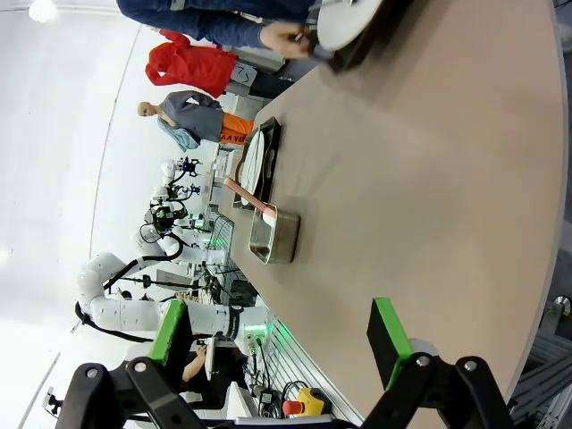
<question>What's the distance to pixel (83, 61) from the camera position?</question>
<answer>Depth: 351.1 cm.</answer>
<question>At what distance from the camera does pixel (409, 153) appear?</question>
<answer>I'd say 38.5 cm.</answer>
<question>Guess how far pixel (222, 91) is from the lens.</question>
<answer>I'd estimate 310.5 cm.</answer>
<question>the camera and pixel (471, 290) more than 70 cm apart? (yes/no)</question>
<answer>No.</answer>
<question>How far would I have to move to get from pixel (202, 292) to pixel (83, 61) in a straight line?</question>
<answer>Close to 360.2 cm.</answer>
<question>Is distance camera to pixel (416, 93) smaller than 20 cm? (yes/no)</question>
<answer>No.</answer>
